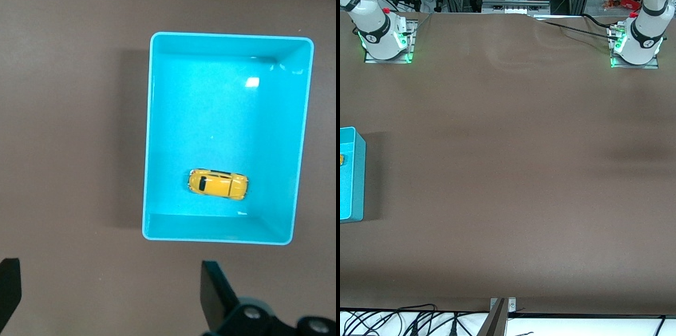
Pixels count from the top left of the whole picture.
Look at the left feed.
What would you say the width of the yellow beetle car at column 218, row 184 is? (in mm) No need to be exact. 44mm
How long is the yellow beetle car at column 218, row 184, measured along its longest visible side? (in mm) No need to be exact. 105mm
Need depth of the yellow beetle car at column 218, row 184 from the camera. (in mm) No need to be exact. 547mm
